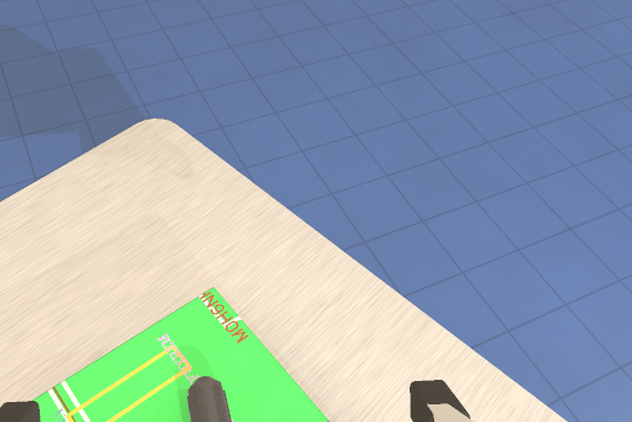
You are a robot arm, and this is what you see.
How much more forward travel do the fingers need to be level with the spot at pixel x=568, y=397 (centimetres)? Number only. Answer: 10.7
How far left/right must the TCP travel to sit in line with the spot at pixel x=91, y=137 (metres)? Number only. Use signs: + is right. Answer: -0.085
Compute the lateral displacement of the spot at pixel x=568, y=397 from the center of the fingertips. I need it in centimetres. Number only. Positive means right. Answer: 13.7
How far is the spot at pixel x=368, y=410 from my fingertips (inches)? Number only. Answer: 4.8
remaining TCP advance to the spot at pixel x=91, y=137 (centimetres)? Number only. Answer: 21.2
